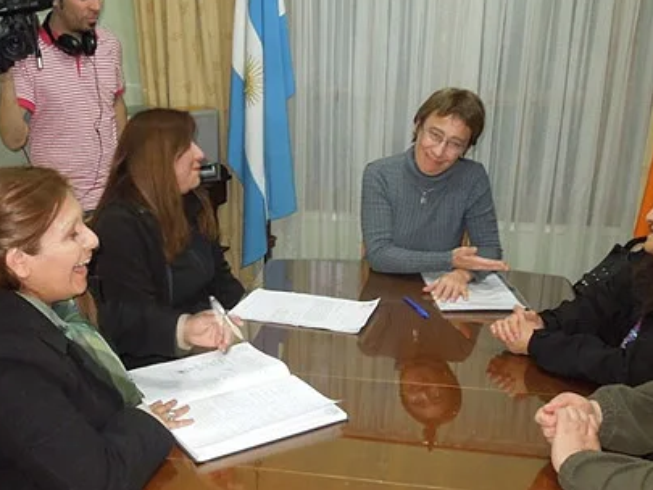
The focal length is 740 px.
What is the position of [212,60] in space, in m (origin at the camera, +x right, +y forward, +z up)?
(-0.50, 3.24, 0.81)

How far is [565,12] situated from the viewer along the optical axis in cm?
305

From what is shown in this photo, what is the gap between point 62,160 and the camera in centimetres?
252

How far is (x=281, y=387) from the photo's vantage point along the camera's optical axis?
4.48 ft

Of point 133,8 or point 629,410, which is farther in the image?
point 133,8

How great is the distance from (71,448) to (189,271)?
93 cm

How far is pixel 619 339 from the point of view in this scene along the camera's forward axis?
1725 mm

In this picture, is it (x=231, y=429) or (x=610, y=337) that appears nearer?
(x=231, y=429)

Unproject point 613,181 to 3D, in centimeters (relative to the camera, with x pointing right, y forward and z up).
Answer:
(125, 326, 28)

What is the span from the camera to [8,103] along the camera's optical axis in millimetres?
2318

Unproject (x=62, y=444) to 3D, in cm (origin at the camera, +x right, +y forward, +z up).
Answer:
(-38, 105, -28)

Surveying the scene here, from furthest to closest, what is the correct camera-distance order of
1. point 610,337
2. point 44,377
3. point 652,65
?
point 652,65 → point 610,337 → point 44,377

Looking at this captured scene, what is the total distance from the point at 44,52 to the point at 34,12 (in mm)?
240

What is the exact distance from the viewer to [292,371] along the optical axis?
1.47 m

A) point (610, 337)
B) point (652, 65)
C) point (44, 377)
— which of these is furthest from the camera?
point (652, 65)

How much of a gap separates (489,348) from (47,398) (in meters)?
0.91

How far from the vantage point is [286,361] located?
59.6 inches

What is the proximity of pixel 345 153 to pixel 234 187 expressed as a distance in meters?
0.54

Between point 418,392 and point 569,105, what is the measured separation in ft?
7.09

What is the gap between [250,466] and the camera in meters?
1.12

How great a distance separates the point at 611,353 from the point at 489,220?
97cm

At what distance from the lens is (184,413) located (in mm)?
1264

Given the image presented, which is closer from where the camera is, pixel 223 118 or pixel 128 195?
pixel 128 195
